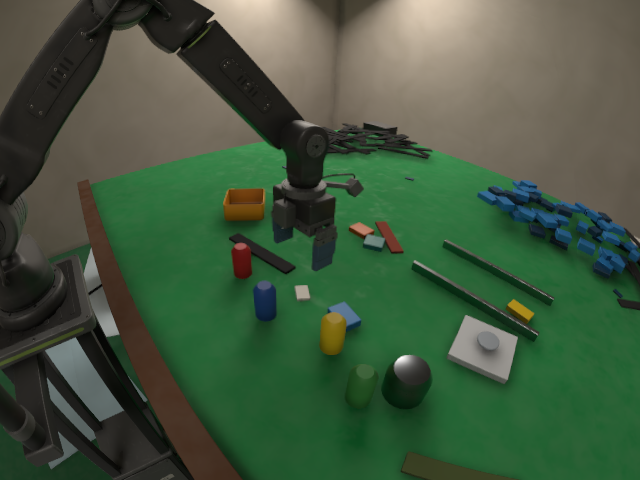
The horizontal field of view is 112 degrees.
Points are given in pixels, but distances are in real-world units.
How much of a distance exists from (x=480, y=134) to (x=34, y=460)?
266.8 cm

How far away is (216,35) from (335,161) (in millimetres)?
1028

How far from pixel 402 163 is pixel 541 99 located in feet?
4.287

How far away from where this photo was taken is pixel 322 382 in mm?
463

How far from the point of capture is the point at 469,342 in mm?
518

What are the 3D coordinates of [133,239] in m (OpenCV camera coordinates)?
(-0.487, -0.001, 0.761)

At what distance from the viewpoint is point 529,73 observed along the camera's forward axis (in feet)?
5.562

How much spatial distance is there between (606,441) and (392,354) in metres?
0.430

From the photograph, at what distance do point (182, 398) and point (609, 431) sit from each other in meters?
0.695

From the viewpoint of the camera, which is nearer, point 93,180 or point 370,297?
point 370,297

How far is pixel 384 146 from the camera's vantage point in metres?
1.490

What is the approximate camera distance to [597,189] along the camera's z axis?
5.246 ft

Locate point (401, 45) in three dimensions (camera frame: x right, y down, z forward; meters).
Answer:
(0.680, -1.623, 2.344)

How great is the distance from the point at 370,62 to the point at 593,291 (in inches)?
104.22

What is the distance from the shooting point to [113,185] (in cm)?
106.3

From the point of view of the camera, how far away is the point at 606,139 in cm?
144.8

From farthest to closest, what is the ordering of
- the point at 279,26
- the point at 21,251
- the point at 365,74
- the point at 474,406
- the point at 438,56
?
1. the point at 365,74
2. the point at 279,26
3. the point at 438,56
4. the point at 474,406
5. the point at 21,251

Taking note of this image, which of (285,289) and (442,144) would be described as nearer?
(285,289)

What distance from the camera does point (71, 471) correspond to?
2.493 feet

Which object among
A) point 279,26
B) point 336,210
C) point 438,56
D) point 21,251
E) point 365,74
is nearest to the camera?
point 21,251

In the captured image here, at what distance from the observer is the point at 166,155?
7.340 ft

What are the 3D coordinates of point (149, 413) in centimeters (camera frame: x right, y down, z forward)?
(-42.4, 43.1, 65.8)

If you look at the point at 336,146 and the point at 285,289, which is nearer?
the point at 285,289
